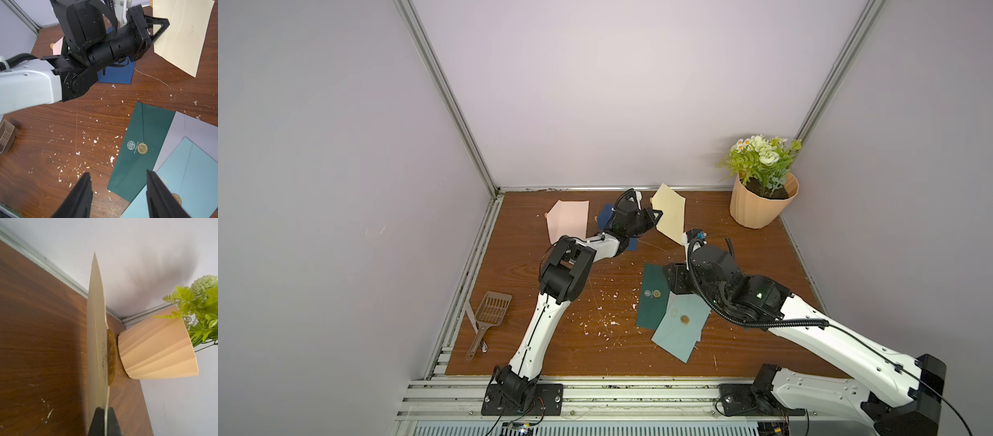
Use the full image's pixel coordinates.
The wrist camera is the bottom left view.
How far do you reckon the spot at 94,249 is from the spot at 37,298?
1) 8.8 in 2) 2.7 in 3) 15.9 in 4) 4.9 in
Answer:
4)
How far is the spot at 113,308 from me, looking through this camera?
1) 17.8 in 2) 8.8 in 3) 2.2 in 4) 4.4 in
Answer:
1)
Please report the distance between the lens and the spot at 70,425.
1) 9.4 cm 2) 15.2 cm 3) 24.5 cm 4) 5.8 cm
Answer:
2)
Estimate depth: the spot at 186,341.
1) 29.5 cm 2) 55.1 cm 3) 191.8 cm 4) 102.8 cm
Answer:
1)
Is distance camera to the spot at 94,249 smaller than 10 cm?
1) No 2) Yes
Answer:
1)
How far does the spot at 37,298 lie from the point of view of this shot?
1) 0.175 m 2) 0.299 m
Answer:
1)
